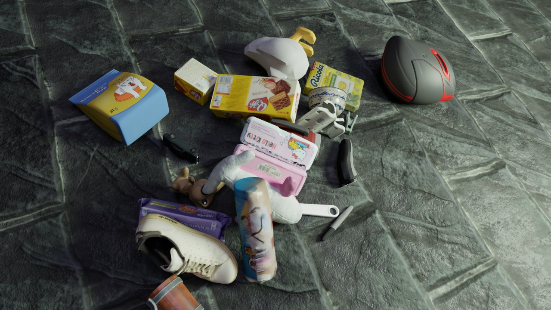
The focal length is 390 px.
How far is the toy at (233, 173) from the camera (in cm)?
93.5
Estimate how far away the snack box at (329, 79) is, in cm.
124.0
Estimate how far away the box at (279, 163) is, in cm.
101.3
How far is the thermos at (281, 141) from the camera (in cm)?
106.4
